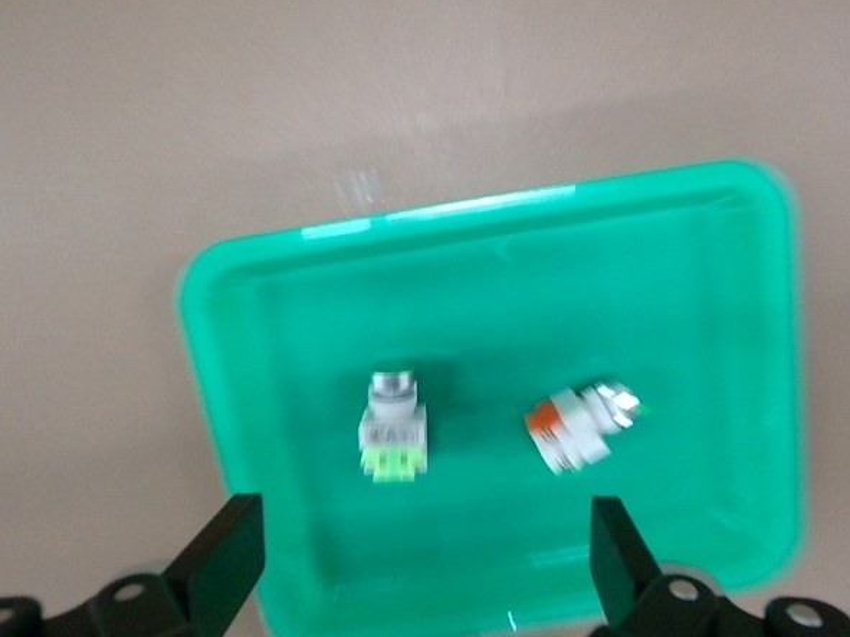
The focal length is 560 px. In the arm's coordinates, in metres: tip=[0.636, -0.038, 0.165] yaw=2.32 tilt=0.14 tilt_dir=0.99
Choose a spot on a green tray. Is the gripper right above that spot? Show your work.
Green tray: pixel (653, 278)
Going straight down, the gripper lands at: (436, 338)
Offset right in the image ~ 0.130 m
Offset up in the image ~ 0.032 m
Image right, in the arm's axes = (cos(yaw), sin(yaw)) = (cos(2.32), sin(2.32)) = (-0.681, 0.732)
Image up, in the arm's axes = (-sin(yaw), cos(yaw)) = (-0.732, -0.681)
Move = offset right * image right + offset up * image up = 0.130 * (-0.681, 0.732) + 0.032 * (-0.732, -0.681) = (-0.112, 0.073) m
Goal = tip + move = (0.636, -0.038) + (-0.112, 0.073) = (0.524, 0.035) m
Length of the move = sqrt((-0.112)**2 + 0.073**2) = 0.134 m
Lined up (within 0.02 m)? 0.134 >= 0.02, so no
